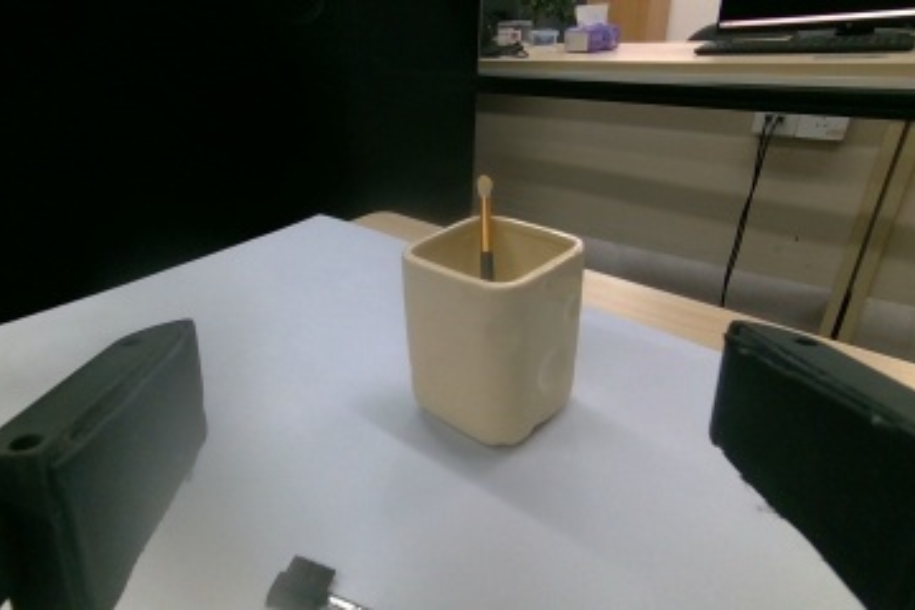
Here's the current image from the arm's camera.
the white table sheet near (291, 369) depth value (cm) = 41.2
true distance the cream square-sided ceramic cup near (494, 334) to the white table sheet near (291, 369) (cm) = 18.9
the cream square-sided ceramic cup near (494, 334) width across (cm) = 9.8
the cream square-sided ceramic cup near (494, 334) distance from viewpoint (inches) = 11.0
